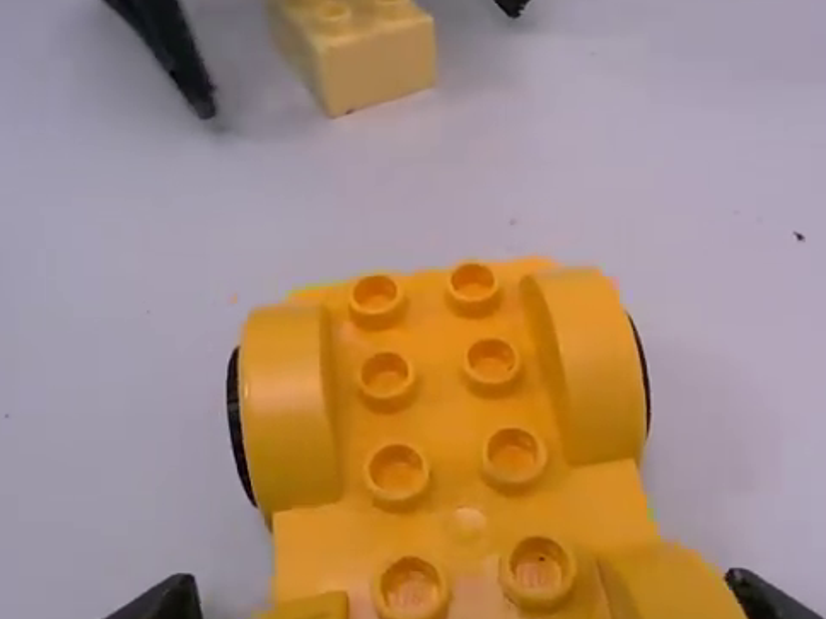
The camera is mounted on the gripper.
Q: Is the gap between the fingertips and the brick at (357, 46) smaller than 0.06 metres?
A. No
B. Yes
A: A
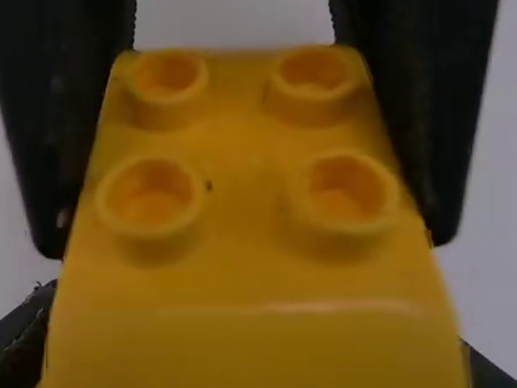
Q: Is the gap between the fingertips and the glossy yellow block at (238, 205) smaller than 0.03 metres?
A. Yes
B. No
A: B
